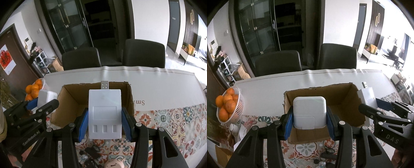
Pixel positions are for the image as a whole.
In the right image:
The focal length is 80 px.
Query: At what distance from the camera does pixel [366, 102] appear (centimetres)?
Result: 11.9 cm
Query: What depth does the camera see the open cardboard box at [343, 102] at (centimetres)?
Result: 33.1 cm
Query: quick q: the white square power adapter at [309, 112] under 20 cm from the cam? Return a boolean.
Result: true
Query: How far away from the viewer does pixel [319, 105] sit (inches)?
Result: 3.9 in
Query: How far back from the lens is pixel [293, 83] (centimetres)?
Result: 45.2 cm
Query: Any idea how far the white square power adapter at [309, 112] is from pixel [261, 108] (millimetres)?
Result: 359 mm
